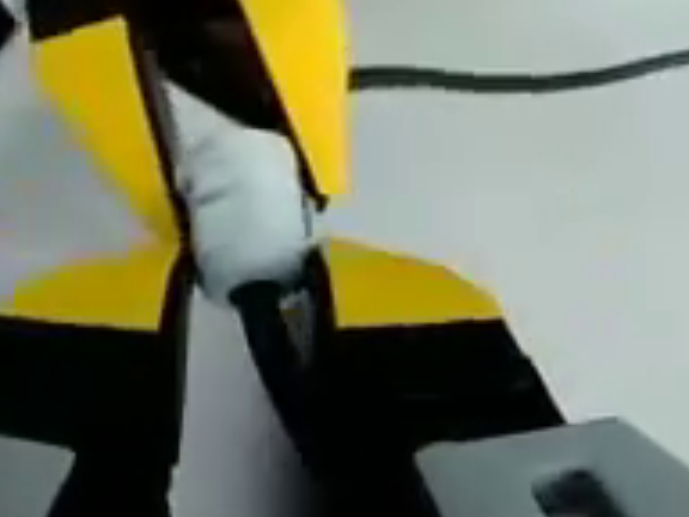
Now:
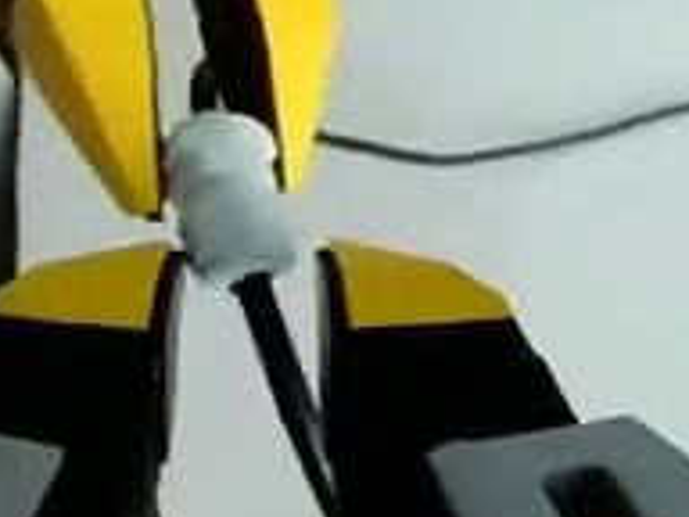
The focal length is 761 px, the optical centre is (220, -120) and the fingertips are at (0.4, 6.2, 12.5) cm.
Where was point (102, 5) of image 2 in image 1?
[95, 65]
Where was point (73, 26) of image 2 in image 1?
[74, 91]
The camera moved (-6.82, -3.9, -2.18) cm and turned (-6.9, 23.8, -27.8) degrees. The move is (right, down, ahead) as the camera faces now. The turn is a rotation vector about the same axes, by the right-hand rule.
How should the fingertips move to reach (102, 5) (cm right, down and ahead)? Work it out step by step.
Match in image 1: (95, 65)
Lens distortion: small
Corrected for the turn = (95, 65) rotated by (6.9, -23.8, 27.8) degrees = (-326, -179)
Parallax in x = -326 − 102 = -428 px
Pixels from centre = -326 − 220 = -546 px
Depth = (focal length × move right − pixels from centre × move ahead) / parallax = (761 × (-6.82) − (-546) × (-2.18)) / (-428) = (-5190.02 − 1190.28) / (-428) = -6380.3 / (-428) = 14.9 cm
Right of the camera = (x − centre x) × depth / focal length = (102 − 220) × 14.9 / 761 = -2.3 cm
Down from the camera = (y − centre y) × depth / focal length = (5 − (-120)) × 14.9 / 761 = 2.4 cm
Offset = (right, down, depth) − fingertips = (-2.3, 2.4, 14.9) − (0.4, 6.2, 12.5) = (-2.7, -3.8, 2.4) cm
Would closing now pinch that exact spot? no
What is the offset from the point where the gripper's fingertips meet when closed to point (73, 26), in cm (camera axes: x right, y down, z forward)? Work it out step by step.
Match in image 1: (74, 91)
Lens distortion: small
Corrected for the turn = (74, 91) rotated by (6.9, -23.8, 27.8) degrees = (-368, -163)
Parallax in x = -368 − 73 = -441 px
Pixels from centre = -368 − 220 = -588 px
Depth = (focal length × move right − pixels from centre × move ahead) / parallax = (761 × (-6.82) − (-588) × (-2.18)) / (-441) = (-5190.02 − 1281.84) / (-441) = -6471.86 / (-441) = 14.7 cm
Right of the camera = (x − centre x) × depth / focal length = (73 − 220) × 14.7 / 761 = -2.8 cm
Down from the camera = (y − centre y) × depth / focal length = (26 − (-120)) × 14.7 / 761 = 2.8 cm
Offset = (right, down, depth) − fingertips = (-2.8, 2.8, 14.7) − (0.4, 6.2, 12.5) = (-3.2, -3.4, 2.2) cm
Would closing now pinch that exact spot? no
